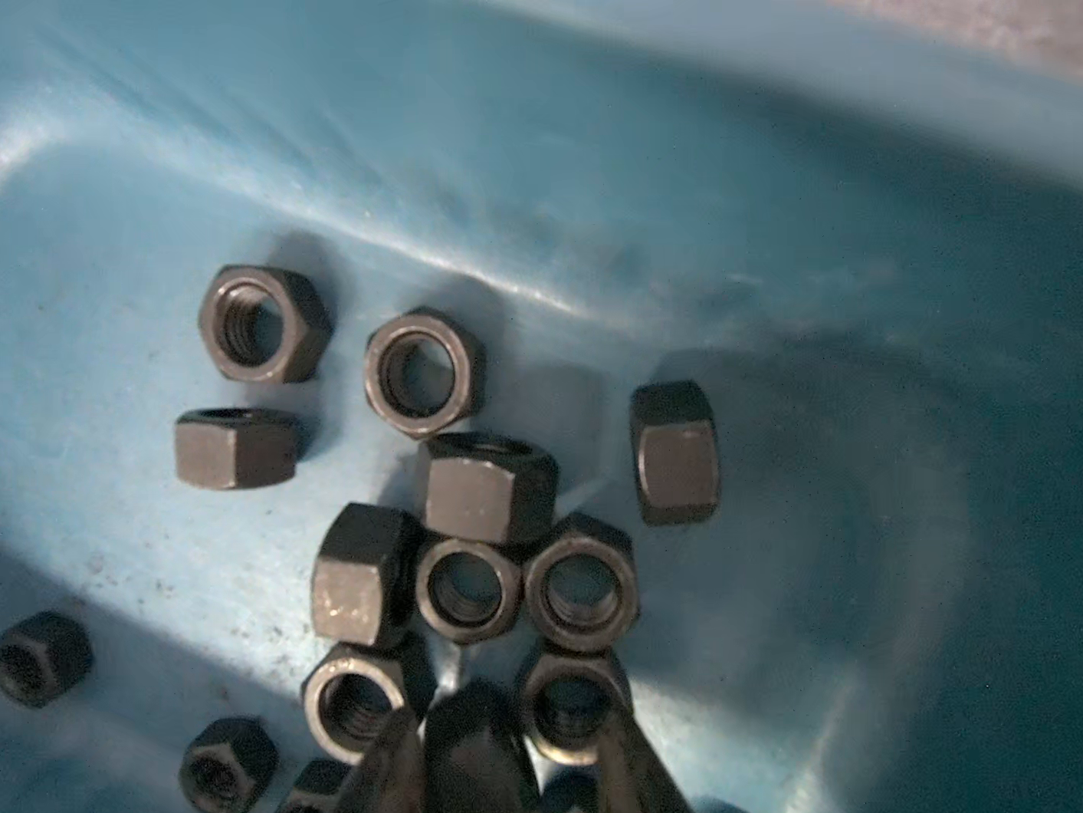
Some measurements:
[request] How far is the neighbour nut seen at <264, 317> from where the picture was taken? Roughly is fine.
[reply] 10 cm
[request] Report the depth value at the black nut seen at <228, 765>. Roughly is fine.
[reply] 11 cm
